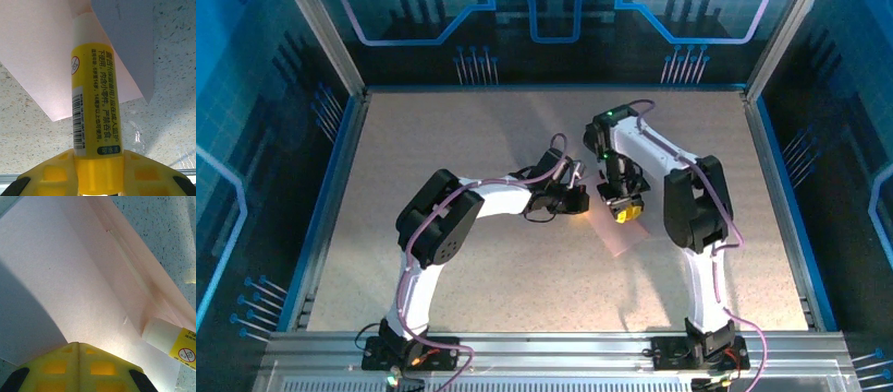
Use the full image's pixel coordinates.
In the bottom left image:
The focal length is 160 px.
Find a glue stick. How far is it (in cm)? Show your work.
Position in the image: (174, 340)
Edge pixels: (173, 358), (189, 329)
Apparent size = sqrt((189 - 173)^2 + (358 - 329)^2) = 33 px
Actual size: about 2.4 cm
Distance = focal length * actual size / apparent size = 160 * 2.4 / 33 = 11.6 cm
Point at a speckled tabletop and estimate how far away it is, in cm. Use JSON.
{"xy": [170, 228], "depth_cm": 17.1}
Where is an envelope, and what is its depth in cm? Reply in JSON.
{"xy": [68, 278], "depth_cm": 9.5}
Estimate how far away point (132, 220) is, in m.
0.132
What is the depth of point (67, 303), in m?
0.094
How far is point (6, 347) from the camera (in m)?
0.075
